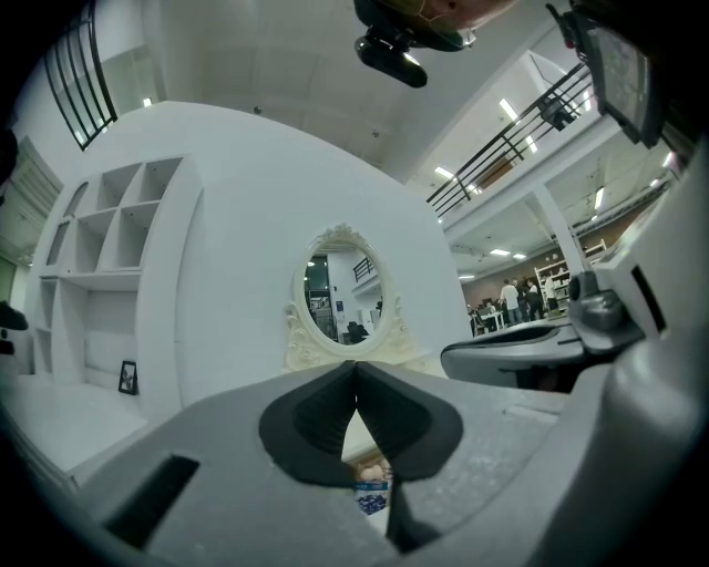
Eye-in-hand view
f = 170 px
<question>the camera and point column 380, row 408 more than 2 inches apart?</question>
<answer>yes</answer>
<question>Which one's nearer, point column 345, row 129 or point column 307, row 377?</question>
<answer>point column 307, row 377</answer>
<question>Nearer to camera: point column 479, row 321, or point column 255, row 351?</question>
<answer>point column 255, row 351</answer>
<question>Depth to point column 389, row 423, please. Use inches. A rough figure will do. Number only.</question>
<answer>3</answer>
<question>How far is point column 255, row 351 located from point column 380, row 408 in inches? A rough figure will do. Number only.</question>
<answer>29</answer>
